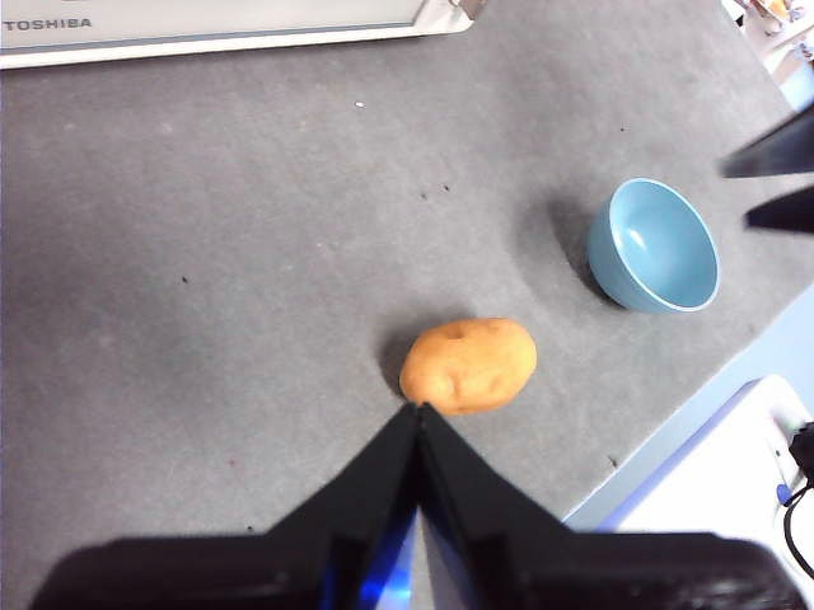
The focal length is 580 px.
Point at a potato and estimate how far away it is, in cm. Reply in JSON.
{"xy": [464, 365], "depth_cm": 34.9}
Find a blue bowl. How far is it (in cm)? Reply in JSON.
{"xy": [651, 248], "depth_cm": 52.6}
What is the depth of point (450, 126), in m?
0.490
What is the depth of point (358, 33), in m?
0.432
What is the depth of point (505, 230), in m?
0.477
